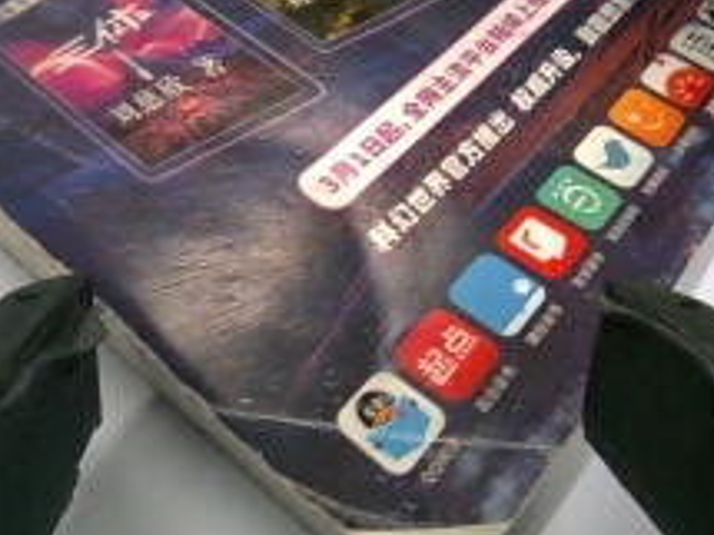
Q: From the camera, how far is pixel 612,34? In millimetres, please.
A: Depth: 166 mm.
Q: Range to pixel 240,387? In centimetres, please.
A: Depth: 10.7 cm.
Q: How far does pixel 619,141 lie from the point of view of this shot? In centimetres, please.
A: It's roughly 14.9 cm from the lens.
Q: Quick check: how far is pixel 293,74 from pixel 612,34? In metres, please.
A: Roughly 0.073 m in a straight line.
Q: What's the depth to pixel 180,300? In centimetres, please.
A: 11.3 cm.
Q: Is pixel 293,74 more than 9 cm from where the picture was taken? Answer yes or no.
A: Yes
